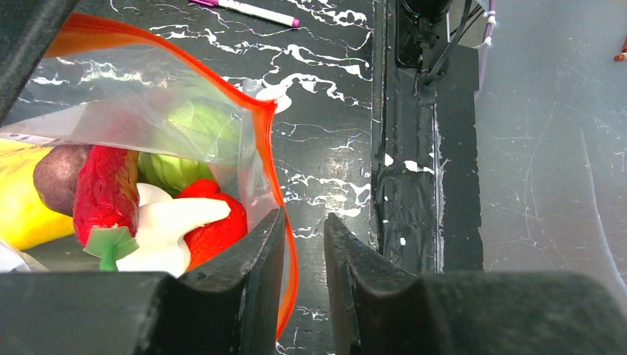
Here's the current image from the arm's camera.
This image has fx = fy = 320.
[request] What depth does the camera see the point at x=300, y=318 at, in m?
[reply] Approximately 0.317 metres
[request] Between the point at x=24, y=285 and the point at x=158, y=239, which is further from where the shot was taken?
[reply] The point at x=158, y=239
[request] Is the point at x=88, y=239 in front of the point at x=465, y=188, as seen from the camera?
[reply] Yes
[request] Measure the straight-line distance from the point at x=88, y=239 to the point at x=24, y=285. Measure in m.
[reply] Approximately 0.152 metres
